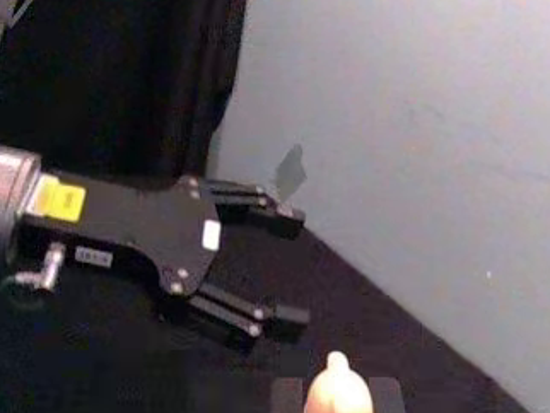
Checking pixel [364, 24] against pixel [497, 337], the one with less depth is pixel [497, 337].
Straight-line distance, pixel [306, 246] to pixel [125, 275]: 412 millimeters.
Given pixel [386, 140] and pixel [518, 125], the farther one from the lens is pixel [386, 140].
